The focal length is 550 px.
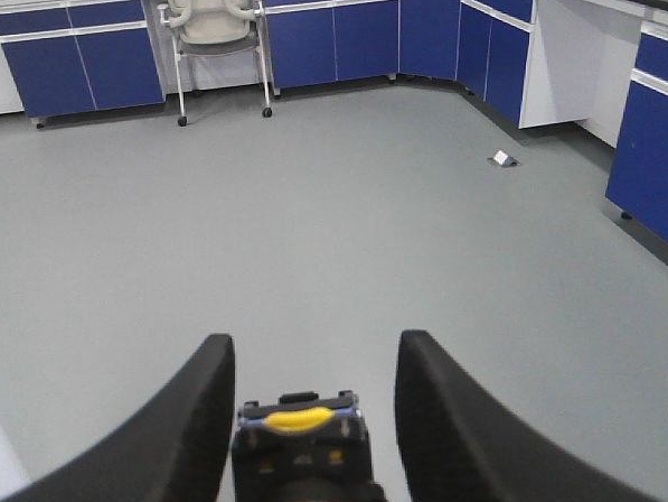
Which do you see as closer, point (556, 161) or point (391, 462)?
point (391, 462)

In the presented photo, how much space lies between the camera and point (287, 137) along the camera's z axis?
9.437 ft

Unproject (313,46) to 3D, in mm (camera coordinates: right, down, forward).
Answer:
(-119, -1202, 3221)

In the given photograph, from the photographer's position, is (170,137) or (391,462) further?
(170,137)

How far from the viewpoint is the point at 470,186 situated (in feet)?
7.508

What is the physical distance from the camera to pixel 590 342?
1525mm

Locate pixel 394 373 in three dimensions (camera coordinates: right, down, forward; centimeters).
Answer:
(15.4, 31.4, 144.0)

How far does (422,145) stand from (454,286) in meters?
1.098

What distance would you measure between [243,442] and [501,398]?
136.5 centimetres

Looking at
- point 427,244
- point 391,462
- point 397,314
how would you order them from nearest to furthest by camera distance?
point 391,462, point 397,314, point 427,244

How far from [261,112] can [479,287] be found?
1944mm

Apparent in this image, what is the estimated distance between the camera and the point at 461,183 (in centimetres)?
232.2

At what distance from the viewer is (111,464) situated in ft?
0.243

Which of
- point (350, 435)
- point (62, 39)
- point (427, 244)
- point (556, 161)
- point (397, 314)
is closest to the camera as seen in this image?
point (350, 435)

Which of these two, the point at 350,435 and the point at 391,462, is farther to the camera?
the point at 391,462

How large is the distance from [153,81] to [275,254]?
5.839 feet

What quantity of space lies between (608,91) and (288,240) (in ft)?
5.124

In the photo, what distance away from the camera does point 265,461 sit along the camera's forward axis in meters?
0.111

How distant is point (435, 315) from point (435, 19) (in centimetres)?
209.7

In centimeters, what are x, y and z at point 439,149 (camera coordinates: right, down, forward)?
(49.4, -47.7, 260.7)

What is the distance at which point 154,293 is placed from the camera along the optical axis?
1811mm

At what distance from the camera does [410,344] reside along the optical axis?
0.380 feet

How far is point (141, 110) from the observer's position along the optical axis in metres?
3.400
